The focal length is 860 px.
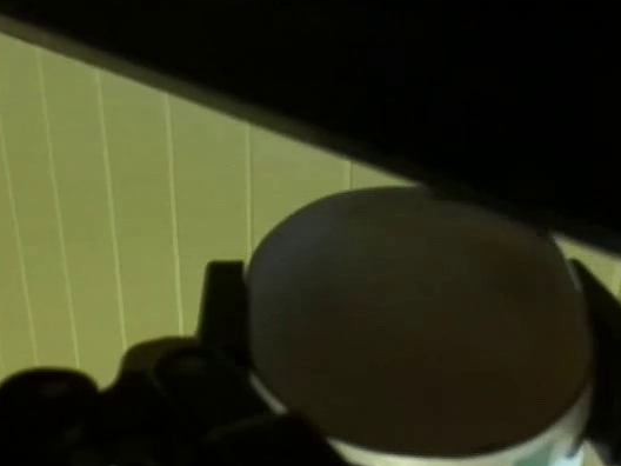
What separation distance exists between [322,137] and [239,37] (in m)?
0.02

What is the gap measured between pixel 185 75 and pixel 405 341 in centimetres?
5.6

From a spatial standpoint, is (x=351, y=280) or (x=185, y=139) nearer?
(x=351, y=280)

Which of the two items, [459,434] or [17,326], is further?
[17,326]

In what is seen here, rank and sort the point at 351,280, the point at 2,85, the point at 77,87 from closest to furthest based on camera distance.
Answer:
the point at 351,280, the point at 77,87, the point at 2,85

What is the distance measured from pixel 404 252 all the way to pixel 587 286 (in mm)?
32

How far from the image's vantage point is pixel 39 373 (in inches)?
4.58

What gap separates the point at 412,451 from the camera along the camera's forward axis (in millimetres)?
128

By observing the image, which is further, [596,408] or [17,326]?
[17,326]

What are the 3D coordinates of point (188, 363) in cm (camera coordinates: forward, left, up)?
(12.3, 1.8, -1.8)

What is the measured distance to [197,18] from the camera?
0.12 meters

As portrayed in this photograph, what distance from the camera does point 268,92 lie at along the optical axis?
11.3 cm

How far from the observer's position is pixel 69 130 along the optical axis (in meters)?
0.71

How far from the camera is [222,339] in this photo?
0.439ft

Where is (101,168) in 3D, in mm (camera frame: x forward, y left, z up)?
(700, 173, 53)

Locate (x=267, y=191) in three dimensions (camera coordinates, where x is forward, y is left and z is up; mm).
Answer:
(581, 30, 29)

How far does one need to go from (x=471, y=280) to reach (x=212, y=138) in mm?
461

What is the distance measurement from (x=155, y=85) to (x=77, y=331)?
2.424 ft

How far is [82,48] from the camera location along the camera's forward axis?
13.6 centimetres

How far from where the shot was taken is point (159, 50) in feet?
0.41

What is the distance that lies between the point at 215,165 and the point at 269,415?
1.676ft

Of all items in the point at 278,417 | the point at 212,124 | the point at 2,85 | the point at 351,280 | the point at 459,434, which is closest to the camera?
the point at 278,417

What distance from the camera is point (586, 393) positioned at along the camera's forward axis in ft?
0.45
